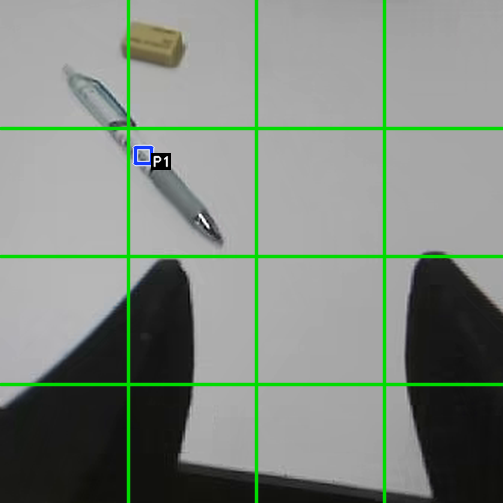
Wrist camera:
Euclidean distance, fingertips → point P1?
0.288 m
